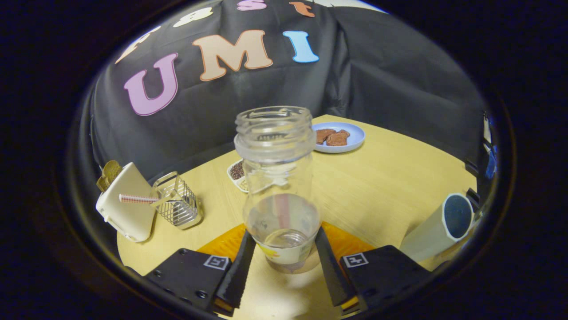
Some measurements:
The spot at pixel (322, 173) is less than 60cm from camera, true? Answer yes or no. Yes
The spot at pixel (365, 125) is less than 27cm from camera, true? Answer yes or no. No
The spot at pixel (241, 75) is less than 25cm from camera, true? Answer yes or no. No
